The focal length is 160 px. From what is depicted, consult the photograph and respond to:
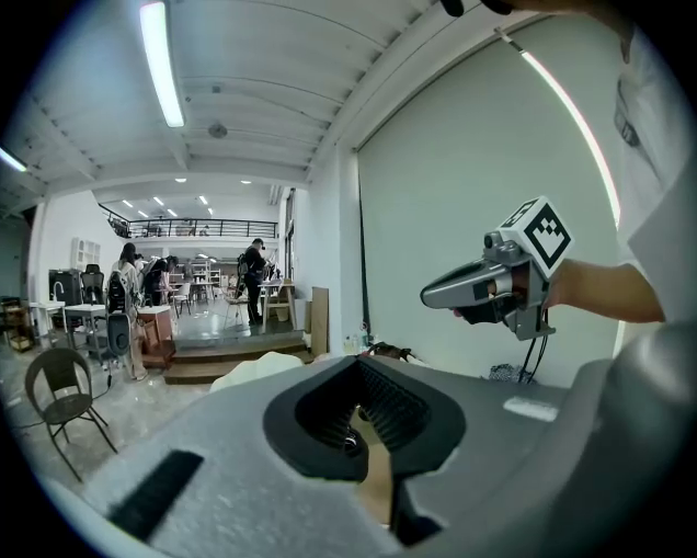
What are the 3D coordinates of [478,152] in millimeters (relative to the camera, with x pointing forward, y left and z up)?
(631, -714, 696)

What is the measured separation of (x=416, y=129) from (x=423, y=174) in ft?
1.364

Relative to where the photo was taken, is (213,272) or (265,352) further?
(213,272)

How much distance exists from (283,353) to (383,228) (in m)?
2.014

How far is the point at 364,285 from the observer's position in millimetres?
1700

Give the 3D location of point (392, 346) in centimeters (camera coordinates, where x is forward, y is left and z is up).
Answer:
(124.3, -35.2, -54.3)

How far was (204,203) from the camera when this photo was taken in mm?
3550

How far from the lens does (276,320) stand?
3.092 m

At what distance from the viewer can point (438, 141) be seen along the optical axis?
0.827 m

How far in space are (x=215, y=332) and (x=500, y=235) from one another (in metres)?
3.233

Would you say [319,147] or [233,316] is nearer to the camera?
[319,147]

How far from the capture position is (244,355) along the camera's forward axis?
1.813 meters

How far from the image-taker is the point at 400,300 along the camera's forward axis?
1272mm

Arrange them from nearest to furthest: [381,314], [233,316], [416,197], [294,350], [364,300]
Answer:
[416,197] < [381,314] < [364,300] < [294,350] < [233,316]

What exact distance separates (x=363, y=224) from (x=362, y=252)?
302 mm

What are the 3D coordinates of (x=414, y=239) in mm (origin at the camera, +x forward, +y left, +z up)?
(1116, -472, 282)

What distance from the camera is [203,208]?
11.815 ft

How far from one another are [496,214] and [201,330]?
12.405ft

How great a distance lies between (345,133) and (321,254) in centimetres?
145.4

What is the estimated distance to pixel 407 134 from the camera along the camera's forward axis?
3.420ft

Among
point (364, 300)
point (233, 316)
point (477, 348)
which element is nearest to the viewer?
point (477, 348)

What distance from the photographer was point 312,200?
2391 mm

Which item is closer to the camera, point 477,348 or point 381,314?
point 477,348
